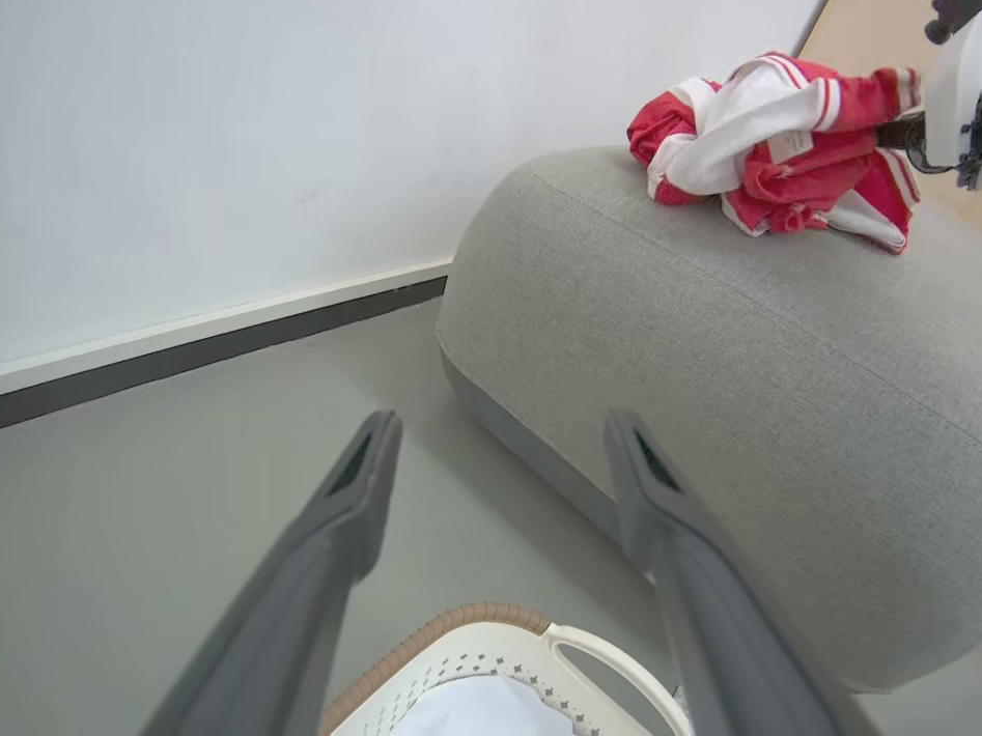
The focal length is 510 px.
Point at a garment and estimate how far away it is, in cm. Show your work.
Pixel: (763, 138)
Endpoints: (765, 231), (786, 56)
Span in the image = √((786 - 765)² + (231 - 56)²) = 176 px
Real span ≈ 12.7 cm
Distance = focal length · real span / span in the image = 510 · 12.7 / 176 = 36.8 cm
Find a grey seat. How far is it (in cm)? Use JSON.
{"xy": [833, 369], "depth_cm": 35.1}
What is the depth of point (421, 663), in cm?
30.3
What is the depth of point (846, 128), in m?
0.355
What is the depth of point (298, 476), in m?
0.522
